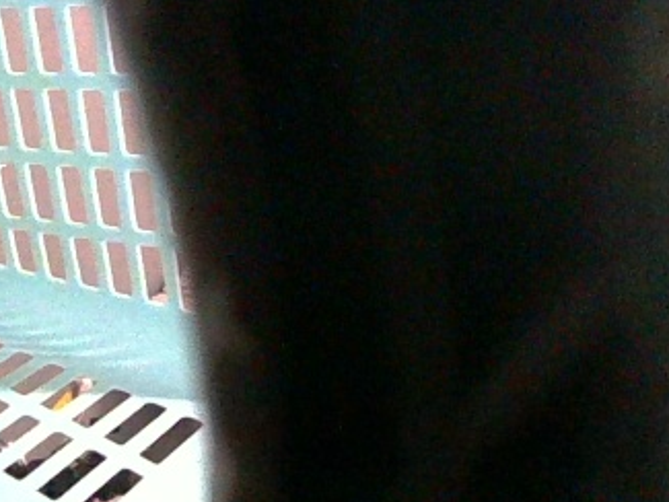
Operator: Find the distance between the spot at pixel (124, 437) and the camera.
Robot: 268 millimetres.
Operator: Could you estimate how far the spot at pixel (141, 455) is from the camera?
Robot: 265 millimetres.
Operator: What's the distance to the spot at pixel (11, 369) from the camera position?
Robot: 276 millimetres.
